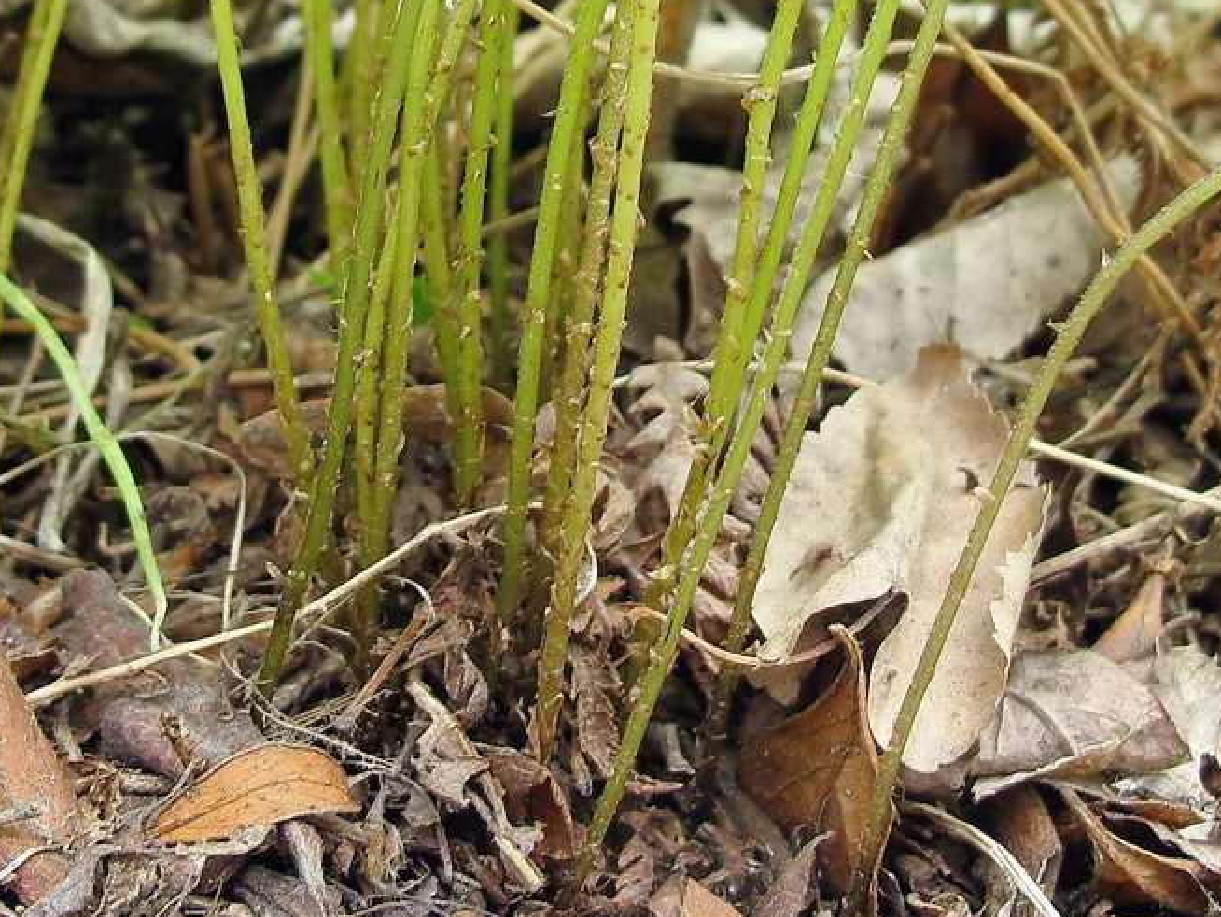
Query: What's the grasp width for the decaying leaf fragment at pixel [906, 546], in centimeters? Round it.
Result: Maybe 5 cm.
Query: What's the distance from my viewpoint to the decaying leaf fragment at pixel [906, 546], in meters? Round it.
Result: Roughly 0.37 m from the viewpoint.
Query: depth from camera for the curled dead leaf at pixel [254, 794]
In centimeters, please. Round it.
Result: I'd estimate 34 cm.
